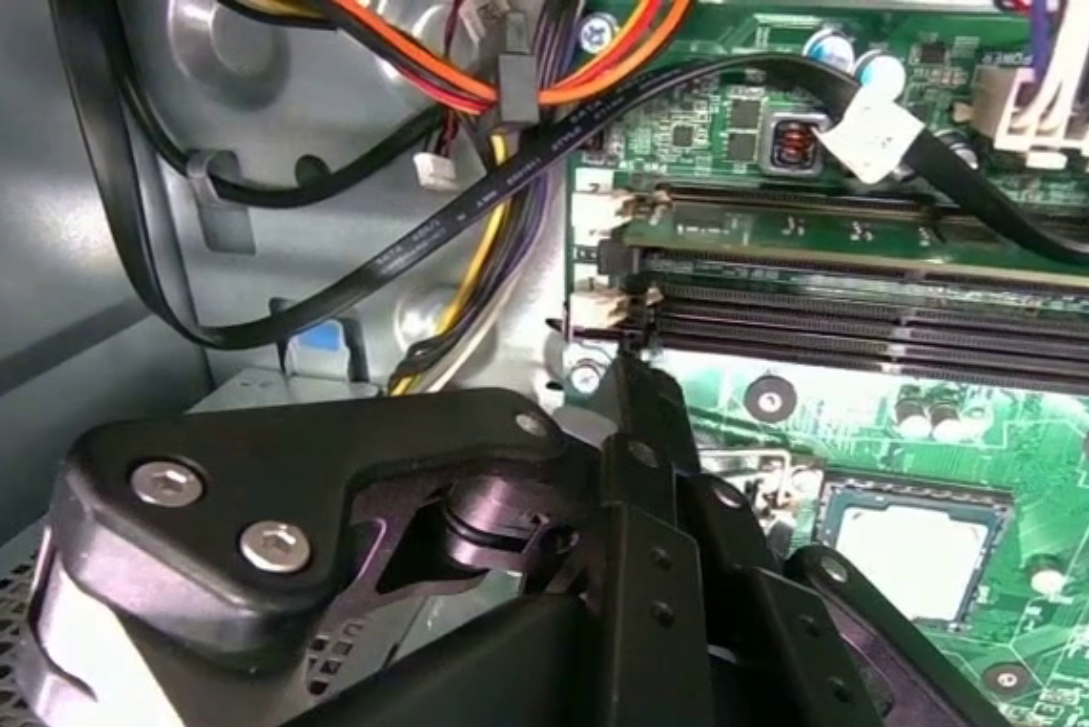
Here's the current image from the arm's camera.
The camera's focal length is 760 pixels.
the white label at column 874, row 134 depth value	13.1 centimetres
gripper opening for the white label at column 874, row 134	1.3 centimetres
